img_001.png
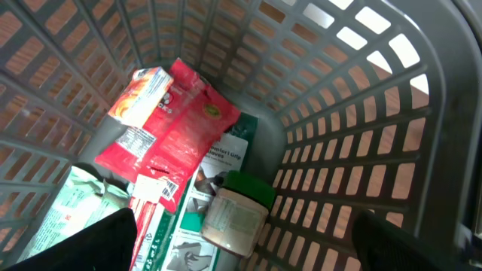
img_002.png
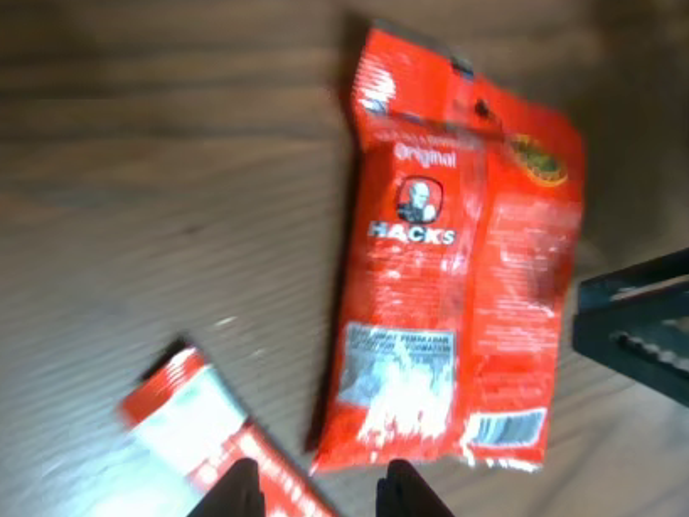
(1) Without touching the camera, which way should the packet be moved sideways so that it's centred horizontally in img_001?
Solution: Right
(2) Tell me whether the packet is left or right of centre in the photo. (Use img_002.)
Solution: Right
